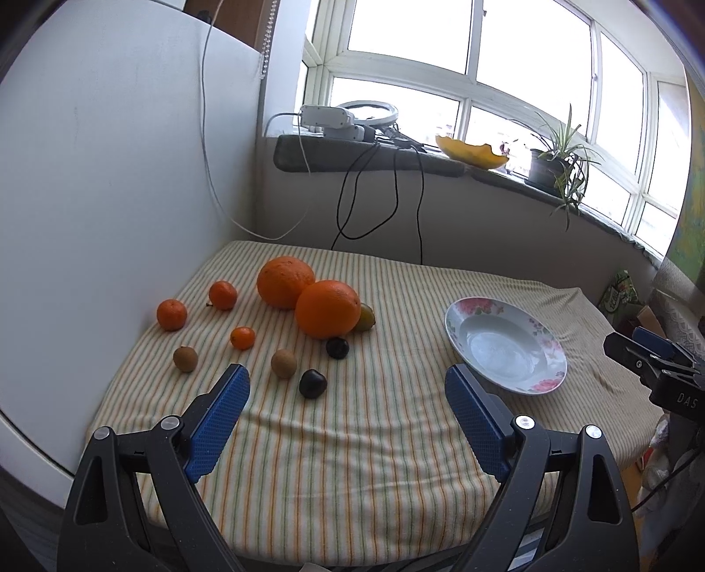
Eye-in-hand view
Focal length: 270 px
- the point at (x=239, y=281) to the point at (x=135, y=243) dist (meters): 0.169
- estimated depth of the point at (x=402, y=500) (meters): 0.154
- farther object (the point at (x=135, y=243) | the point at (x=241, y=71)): point at (x=241, y=71)
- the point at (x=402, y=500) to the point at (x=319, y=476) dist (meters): 0.066
